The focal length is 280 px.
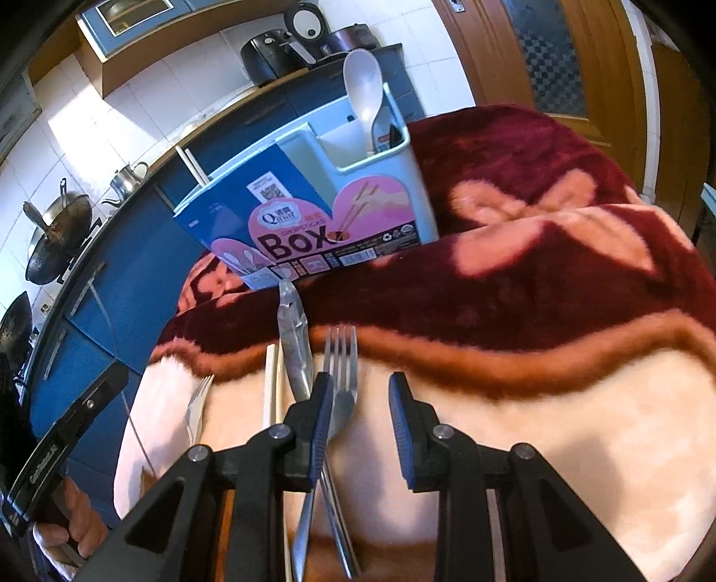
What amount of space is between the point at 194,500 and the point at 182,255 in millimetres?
671

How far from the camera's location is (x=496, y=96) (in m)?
0.827

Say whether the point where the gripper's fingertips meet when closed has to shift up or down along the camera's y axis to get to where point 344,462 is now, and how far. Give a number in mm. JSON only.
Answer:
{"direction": "down", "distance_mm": 37}

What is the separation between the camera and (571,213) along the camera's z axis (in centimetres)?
13.7

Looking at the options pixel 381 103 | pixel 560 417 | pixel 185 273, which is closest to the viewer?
pixel 560 417

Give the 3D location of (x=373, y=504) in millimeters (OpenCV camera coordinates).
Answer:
(7, 86, 100)

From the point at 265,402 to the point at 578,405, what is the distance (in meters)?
0.167

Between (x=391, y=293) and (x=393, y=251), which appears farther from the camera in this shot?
(x=393, y=251)

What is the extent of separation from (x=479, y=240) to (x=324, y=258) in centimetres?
11.1

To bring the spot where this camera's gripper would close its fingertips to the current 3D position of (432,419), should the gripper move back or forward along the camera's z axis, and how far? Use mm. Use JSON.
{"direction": "back", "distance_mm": 42}

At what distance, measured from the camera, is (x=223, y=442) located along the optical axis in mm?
157

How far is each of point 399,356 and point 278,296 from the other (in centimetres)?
12.5

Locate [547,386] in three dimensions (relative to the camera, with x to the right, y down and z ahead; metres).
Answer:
(0.083, 0.033, 0.097)

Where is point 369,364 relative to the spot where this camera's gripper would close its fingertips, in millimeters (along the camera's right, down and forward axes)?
(5, -8, 17)

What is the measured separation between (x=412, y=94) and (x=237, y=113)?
93.7 cm

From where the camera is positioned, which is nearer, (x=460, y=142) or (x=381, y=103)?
(x=381, y=103)

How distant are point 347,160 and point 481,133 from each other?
0.642ft

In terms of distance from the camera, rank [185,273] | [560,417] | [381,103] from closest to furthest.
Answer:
1. [560,417]
2. [381,103]
3. [185,273]

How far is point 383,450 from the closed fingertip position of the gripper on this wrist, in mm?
33

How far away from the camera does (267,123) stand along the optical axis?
0.614 m

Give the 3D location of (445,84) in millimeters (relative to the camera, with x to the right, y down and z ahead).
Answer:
(414, -1087, 934)

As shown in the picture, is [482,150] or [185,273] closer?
[482,150]

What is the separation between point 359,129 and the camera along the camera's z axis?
0.569 ft

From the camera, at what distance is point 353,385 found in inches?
5.32

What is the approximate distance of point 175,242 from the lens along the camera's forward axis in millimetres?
540

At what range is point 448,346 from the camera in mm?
132

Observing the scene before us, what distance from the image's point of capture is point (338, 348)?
0.503 ft
